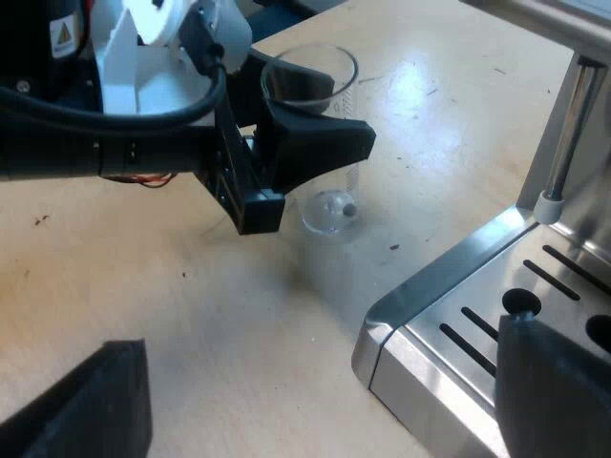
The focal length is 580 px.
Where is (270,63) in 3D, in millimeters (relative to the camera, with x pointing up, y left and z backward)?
(98, 24, -326)

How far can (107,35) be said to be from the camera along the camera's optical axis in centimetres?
25.4

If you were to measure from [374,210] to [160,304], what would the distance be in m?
0.166

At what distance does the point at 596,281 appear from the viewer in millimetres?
304

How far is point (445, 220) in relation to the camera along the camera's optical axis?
41.7 centimetres

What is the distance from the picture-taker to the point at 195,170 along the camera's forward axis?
29.6 cm

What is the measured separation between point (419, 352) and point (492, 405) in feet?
0.134

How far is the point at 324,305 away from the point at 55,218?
8.90 inches

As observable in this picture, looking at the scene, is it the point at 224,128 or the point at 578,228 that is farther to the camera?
the point at 578,228

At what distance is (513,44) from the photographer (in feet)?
1.838

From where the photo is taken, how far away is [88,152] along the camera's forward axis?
0.266 meters

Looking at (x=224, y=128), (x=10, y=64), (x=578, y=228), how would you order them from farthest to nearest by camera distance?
(x=578, y=228) > (x=224, y=128) > (x=10, y=64)

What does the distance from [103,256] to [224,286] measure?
0.097 metres

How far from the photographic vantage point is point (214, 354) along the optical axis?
35.9 centimetres

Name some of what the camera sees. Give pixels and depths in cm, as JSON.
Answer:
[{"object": "thin metal tube", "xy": [570, 125], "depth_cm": 26.5}]

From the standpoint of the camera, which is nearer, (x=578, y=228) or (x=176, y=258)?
(x=578, y=228)

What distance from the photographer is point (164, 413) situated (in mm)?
335

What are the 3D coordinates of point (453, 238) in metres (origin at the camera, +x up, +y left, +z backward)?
(0.001, -0.097, -0.406)
